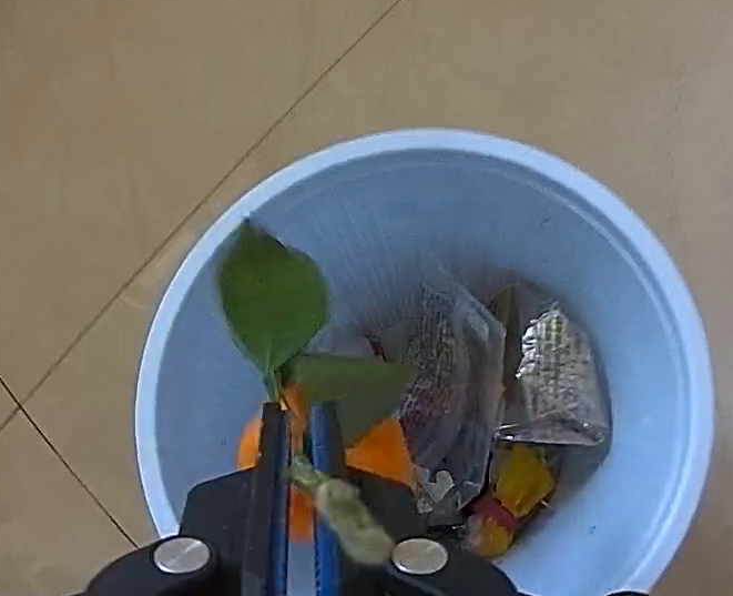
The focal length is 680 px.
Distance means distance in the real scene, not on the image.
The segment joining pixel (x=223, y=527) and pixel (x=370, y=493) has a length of 0.022 meters.
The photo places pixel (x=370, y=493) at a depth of 0.098 meters.
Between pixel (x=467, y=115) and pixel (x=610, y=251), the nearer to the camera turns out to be pixel (x=610, y=251).
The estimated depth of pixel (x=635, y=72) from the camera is 0.587 meters.
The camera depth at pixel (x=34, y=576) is 0.528 meters.
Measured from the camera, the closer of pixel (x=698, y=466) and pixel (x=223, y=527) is pixel (x=223, y=527).
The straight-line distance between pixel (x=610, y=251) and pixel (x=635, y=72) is 0.373 meters.
